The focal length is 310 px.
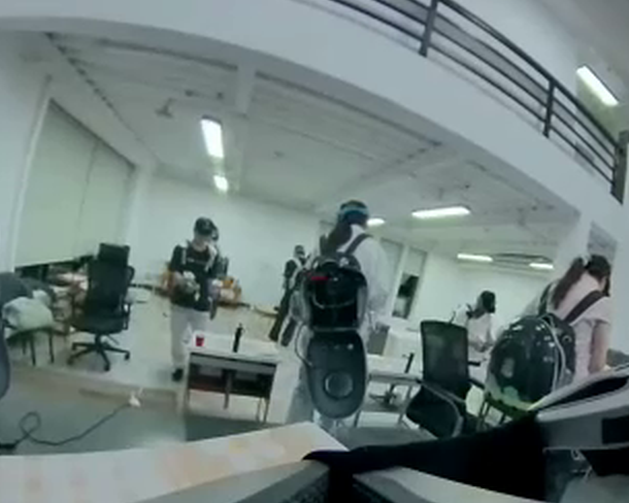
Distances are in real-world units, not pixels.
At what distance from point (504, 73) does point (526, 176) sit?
0.982 metres

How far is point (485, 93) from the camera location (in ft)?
8.166

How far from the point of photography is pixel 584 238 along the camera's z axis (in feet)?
8.986

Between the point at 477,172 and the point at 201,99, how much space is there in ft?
10.195

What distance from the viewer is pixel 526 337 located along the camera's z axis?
1014mm

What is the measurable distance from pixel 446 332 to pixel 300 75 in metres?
1.976

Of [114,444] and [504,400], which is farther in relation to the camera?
[114,444]

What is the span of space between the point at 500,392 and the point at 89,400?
7.840 feet

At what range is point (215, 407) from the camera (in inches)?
82.21

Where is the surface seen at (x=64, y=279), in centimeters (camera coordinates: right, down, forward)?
(-295.8, 22.2, 318.6)

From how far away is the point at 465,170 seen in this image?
3357 mm

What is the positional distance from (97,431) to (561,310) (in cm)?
241.0

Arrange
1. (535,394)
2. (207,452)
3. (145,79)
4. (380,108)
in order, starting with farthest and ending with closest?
(145,79), (380,108), (535,394), (207,452)

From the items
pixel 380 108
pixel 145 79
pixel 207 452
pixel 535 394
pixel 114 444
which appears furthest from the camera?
pixel 145 79

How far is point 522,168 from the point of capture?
242.3cm

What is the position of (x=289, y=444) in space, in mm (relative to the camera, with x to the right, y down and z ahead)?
(-60, 424, 605)

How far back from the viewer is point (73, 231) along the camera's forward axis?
152.77 inches

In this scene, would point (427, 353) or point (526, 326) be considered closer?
point (526, 326)

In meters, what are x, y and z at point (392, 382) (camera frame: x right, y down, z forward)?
(0.606, 1.004, 2.212)

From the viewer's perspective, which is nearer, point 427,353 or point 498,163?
point 427,353

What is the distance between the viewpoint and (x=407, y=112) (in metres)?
2.178

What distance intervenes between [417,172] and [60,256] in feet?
15.175

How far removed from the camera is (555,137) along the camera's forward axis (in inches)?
107.82
